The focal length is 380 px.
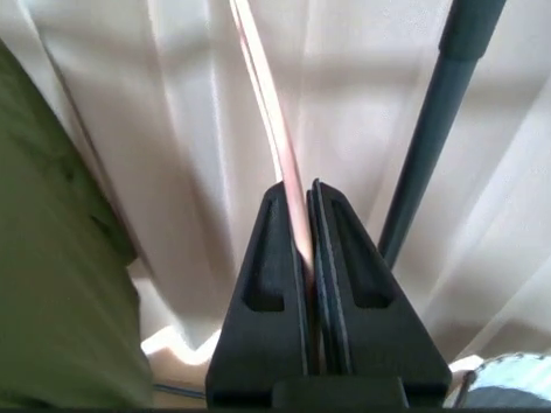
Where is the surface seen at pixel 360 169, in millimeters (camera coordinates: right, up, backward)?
(127, 54, -572)

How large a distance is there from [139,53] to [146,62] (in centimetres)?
1.2

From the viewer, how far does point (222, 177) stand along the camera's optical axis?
1.919 feet

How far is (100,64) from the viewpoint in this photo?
440 millimetres

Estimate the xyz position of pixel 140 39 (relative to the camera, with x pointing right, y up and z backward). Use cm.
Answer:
(-14.6, 18.2, -41.7)

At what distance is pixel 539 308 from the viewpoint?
80.6cm

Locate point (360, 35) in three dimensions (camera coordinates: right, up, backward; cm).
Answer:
(9.4, 18.8, -42.2)

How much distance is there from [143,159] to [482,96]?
1.507 feet

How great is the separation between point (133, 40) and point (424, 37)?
1.040 feet

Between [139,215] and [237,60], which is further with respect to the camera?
[139,215]

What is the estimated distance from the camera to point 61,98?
0.475 metres

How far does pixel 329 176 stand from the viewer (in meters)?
0.577

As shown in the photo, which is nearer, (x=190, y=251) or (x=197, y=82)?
(x=197, y=82)

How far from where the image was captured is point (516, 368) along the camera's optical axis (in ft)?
2.274

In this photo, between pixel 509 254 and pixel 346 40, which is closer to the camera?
pixel 346 40

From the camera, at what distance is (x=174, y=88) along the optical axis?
464 mm

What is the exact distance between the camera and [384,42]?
42.7 cm

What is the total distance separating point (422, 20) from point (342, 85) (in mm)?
110

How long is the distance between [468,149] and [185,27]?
0.411 meters

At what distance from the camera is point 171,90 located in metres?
0.467

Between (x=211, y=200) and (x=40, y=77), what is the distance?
0.285 meters
